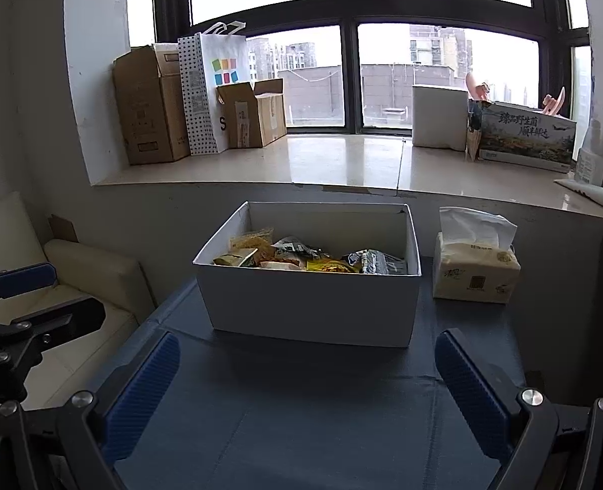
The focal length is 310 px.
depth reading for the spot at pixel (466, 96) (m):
0.692
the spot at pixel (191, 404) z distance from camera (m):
0.331
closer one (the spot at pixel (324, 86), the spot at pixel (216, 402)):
spot at pixel (216, 402)
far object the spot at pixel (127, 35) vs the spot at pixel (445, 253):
spot at pixel (127, 35)
